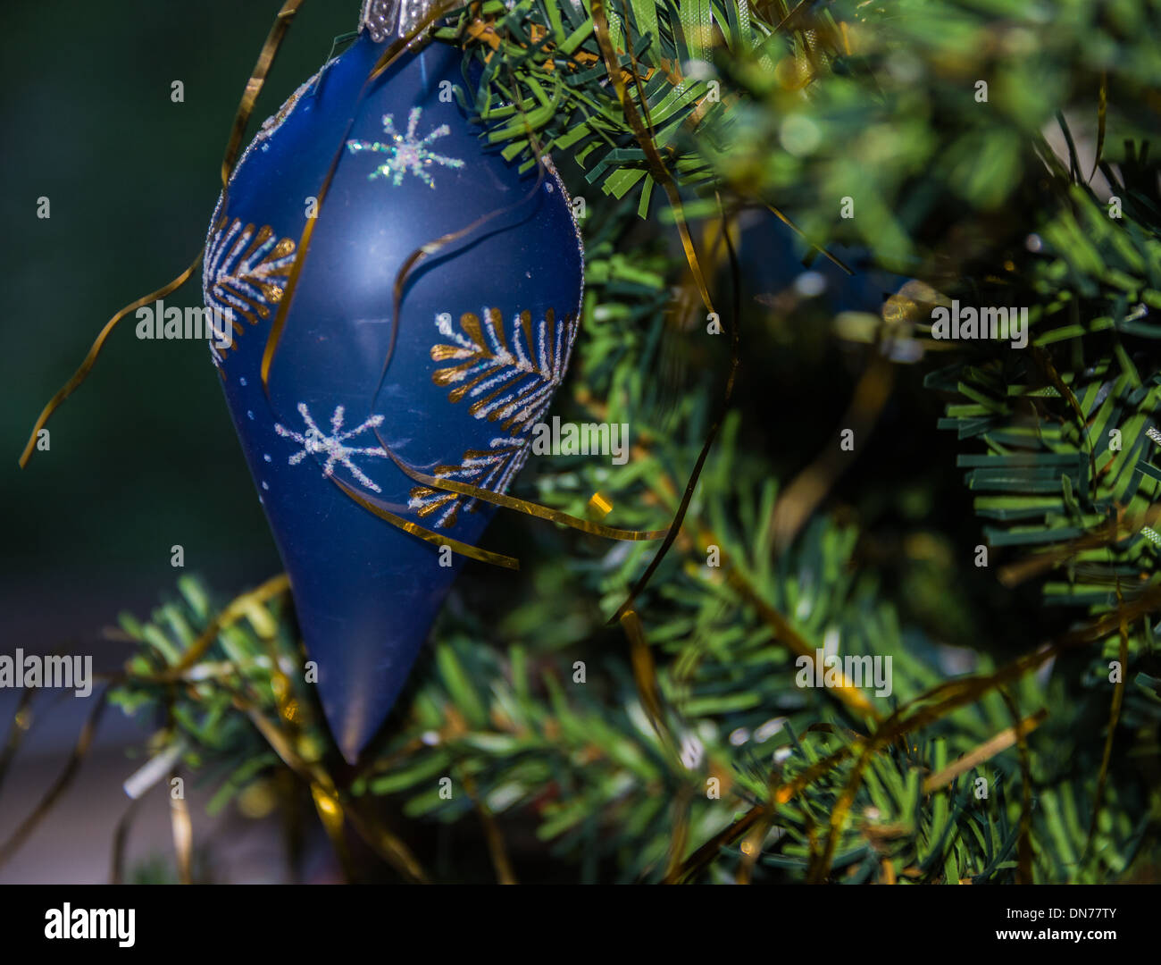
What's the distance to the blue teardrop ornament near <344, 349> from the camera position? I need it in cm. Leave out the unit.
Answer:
23.4
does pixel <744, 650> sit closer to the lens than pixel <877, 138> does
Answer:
no
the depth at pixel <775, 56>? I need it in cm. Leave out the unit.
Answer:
19.9
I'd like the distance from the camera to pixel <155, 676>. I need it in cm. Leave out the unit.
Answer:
29.9
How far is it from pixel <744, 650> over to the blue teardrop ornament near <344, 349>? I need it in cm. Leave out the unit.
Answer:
10.7
